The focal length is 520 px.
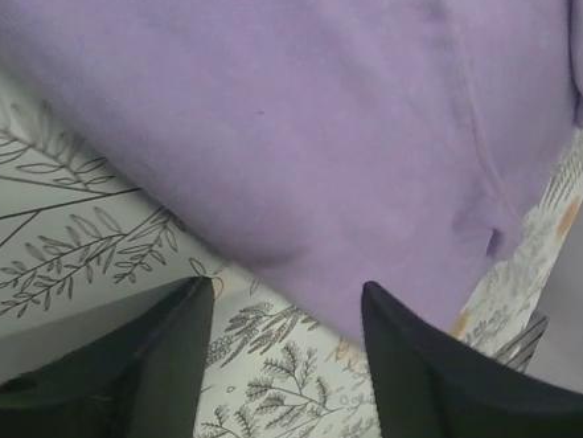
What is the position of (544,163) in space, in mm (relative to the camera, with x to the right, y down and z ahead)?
(159, -35, 328)

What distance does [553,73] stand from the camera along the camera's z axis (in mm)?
281

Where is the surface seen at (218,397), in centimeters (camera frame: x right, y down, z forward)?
(-2.6, 6.3, 18.1)

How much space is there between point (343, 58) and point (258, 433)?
151 millimetres

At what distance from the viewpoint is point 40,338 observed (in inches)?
4.64

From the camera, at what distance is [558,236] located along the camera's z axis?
1.473 feet

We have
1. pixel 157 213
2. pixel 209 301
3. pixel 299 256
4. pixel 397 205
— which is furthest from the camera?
pixel 397 205

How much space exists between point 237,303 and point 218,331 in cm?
1.1

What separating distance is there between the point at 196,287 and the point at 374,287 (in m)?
0.047

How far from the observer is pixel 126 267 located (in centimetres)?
12.7

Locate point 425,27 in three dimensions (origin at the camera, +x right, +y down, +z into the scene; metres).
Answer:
(0.043, -0.062, 0.168)

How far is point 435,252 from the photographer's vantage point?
25.7cm

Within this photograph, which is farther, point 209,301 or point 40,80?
point 209,301

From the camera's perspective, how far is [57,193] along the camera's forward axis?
0.348 feet

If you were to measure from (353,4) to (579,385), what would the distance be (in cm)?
54.2

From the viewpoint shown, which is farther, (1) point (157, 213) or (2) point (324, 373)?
(2) point (324, 373)

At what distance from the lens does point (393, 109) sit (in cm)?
17.8

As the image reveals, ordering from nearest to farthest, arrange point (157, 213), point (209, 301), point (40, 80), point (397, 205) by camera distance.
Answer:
point (40, 80), point (157, 213), point (209, 301), point (397, 205)

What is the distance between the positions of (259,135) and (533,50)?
177 mm

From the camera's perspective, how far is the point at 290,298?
18.3cm

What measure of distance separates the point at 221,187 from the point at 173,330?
0.046 meters

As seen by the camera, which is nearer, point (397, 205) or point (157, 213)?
point (157, 213)

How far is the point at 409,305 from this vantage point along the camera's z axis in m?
0.257
